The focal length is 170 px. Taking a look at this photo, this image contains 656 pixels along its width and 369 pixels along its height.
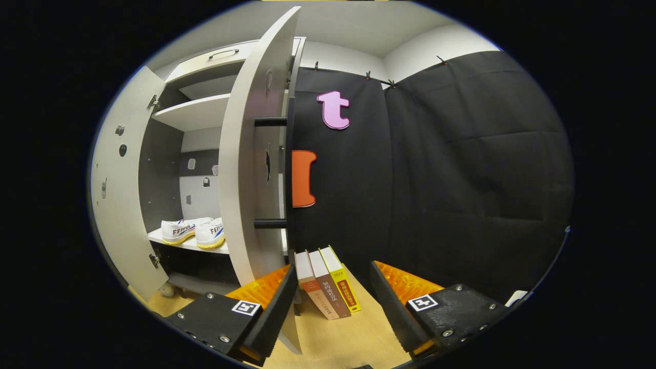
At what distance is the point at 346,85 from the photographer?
31.54 inches

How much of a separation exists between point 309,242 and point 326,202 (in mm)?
253

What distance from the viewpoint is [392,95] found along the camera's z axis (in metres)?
0.83

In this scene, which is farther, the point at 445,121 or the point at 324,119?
the point at 324,119

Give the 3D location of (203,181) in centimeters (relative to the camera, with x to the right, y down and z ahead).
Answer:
(-51.9, -3.3, 52.3)

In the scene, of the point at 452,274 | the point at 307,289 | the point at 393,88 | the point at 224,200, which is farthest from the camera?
the point at 393,88

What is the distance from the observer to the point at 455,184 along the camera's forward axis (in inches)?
21.22

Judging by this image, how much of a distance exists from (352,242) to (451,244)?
1.659 feet

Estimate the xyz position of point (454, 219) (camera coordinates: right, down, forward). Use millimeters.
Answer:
(539, 150, 531)

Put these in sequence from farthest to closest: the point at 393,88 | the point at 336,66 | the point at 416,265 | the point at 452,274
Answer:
the point at 336,66
the point at 393,88
the point at 416,265
the point at 452,274

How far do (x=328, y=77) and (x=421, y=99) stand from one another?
56.3 cm

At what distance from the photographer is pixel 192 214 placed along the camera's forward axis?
20.10 inches

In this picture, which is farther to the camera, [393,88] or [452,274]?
[393,88]

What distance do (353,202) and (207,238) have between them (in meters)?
0.66

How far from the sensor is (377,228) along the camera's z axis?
0.82 meters

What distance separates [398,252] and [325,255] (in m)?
0.54

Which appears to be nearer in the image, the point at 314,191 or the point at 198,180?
the point at 198,180

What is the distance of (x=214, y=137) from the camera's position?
524mm

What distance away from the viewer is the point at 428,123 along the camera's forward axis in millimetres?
638

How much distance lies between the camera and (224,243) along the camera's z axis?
1.139 feet

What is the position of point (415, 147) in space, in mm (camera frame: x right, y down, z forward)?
(445, -238, 725)

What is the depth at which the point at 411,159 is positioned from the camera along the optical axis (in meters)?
0.75

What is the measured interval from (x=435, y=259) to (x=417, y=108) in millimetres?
878
